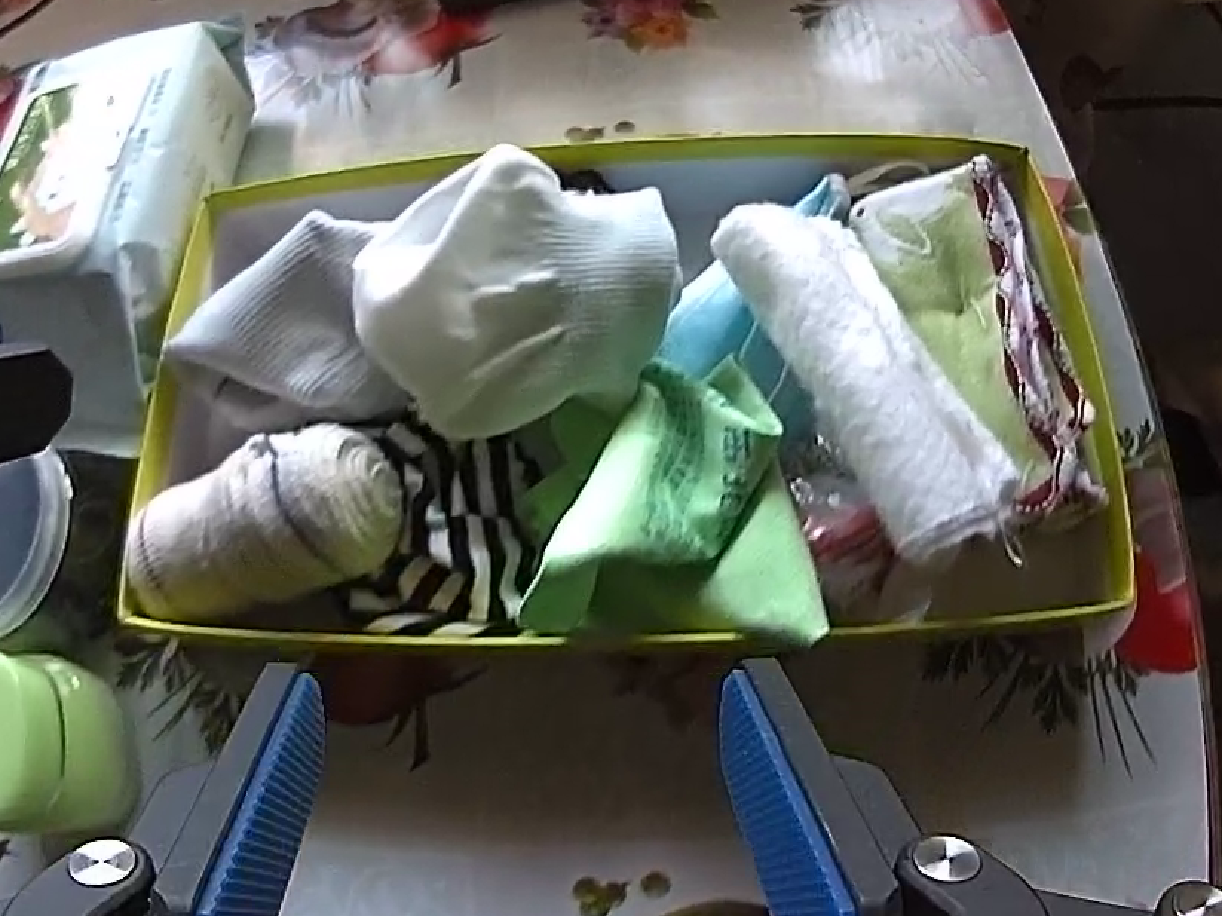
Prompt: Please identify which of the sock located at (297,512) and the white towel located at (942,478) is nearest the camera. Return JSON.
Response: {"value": "white towel"}

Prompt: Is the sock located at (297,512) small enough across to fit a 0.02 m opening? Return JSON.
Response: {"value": false}

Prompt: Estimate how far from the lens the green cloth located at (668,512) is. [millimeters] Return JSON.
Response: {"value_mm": 219}

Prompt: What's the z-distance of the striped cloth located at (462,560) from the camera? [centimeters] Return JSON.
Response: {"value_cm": 23.7}

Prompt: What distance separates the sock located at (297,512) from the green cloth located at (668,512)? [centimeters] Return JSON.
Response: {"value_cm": 9.1}

